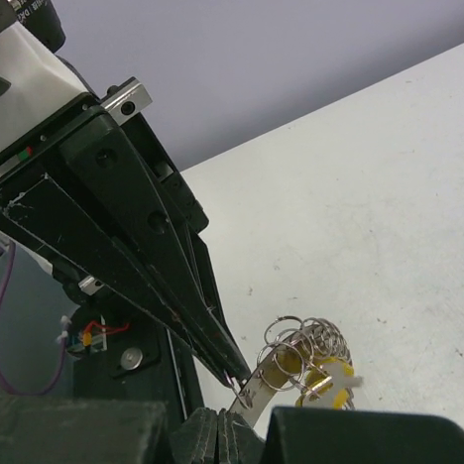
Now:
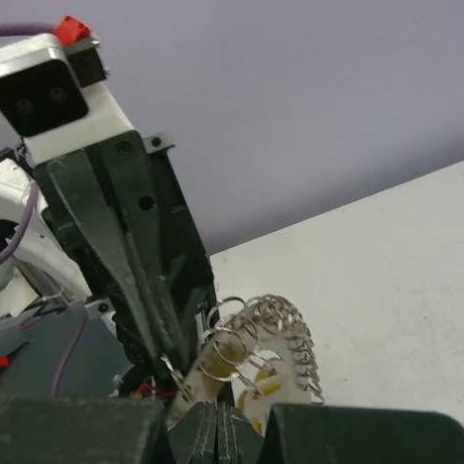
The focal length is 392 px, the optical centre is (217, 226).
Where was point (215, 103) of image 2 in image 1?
[142, 9]
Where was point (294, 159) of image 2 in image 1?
[236, 73]
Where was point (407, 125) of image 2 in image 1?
[354, 30]
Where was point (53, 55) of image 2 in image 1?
moved
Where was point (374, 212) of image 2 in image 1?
[320, 127]
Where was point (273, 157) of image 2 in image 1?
[212, 71]
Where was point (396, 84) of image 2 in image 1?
out of view
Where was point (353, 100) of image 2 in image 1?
[296, 2]
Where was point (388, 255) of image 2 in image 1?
[334, 170]
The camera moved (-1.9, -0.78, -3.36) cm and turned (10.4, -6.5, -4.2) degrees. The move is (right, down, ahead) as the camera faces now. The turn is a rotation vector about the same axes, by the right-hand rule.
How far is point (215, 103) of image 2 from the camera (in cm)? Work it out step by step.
Same point in image 1: (142, 9)
Lens distortion: small
Corrected for the turn = (142, 9) rotated by (-10.4, 6.5, 4.2) degrees = (203, 94)
Parallax in x = 203 - 215 = -12 px
Pixels from centre = 203 - 217 = -14 px
Depth = (focal length × move right - pixels from centre × move ahead) / parallax = (392 × (-1.9) - (-14) × (-3.36)) / (-12) = (-744.8 - 47.04) / (-12) = -791.84 / (-12) = 66.0 cm
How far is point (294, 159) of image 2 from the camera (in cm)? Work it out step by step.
Same point in image 1: (236, 73)
Lens distortion: small
Corrected for the turn = (236, 73) rotated by (-10.4, 6.5, 4.2) degrees = (287, 152)
Parallax in x = 287 - 294 = -7 px, too small to triangulate
Depth ≈ 72.8 cm
